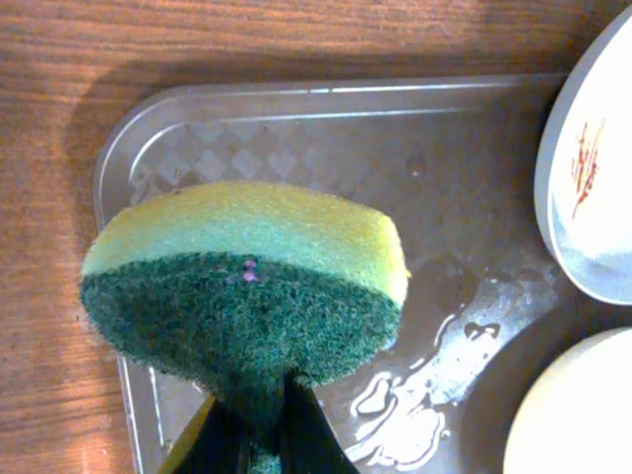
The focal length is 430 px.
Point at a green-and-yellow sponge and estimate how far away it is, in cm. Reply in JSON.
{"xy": [244, 274], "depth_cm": 6.5}
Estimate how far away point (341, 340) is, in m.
0.076
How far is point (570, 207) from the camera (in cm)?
24.6
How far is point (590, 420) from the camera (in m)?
0.300
